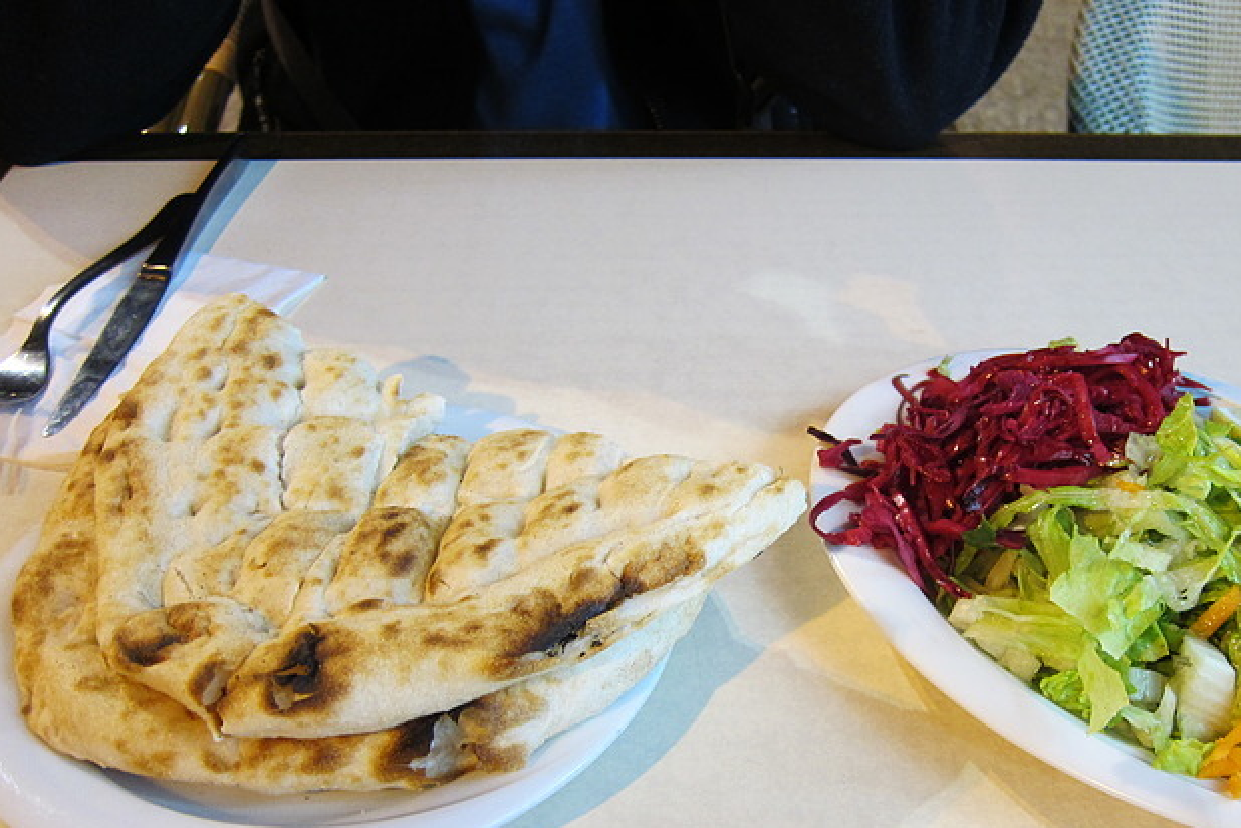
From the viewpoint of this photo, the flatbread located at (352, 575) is 380 millimetres away.
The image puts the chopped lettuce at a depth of 438 millimetres.
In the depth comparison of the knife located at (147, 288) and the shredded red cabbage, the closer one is the shredded red cabbage.
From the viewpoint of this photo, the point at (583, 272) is 633 millimetres away.
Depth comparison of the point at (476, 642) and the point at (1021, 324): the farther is the point at (1021, 324).
